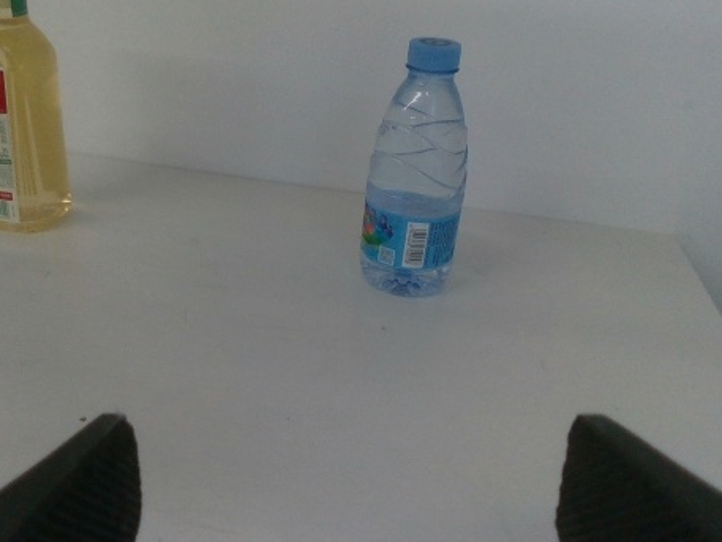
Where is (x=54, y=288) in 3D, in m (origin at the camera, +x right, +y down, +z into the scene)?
(-0.201, 0.011, 0.460)

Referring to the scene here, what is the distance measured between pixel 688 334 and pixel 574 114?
0.669 ft

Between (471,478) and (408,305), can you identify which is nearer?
(471,478)

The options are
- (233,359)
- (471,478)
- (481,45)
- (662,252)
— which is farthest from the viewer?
(662,252)

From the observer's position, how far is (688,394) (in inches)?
17.22

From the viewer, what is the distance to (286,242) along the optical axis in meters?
0.56

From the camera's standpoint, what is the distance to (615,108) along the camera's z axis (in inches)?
23.44

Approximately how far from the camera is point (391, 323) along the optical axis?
1.548 ft

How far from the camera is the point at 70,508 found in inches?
3.42

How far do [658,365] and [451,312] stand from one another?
0.432ft

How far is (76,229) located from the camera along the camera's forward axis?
21.12 inches

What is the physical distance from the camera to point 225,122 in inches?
25.23

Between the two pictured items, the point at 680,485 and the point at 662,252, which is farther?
the point at 662,252

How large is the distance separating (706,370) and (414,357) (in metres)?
0.18

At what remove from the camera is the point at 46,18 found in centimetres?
61.2

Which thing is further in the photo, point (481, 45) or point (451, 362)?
point (481, 45)

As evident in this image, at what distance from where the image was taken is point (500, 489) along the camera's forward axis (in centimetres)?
34.8

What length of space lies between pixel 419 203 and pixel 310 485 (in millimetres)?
202

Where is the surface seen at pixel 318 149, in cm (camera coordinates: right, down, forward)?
(-3.9, -11.0, 64.3)

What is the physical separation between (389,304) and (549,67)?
0.24 metres

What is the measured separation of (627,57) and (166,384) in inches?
16.98

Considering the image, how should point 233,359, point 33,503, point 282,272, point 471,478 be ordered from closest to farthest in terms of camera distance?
point 33,503 → point 471,478 → point 233,359 → point 282,272

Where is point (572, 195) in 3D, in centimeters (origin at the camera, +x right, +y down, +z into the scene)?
(18.4, -6.6, 63.7)
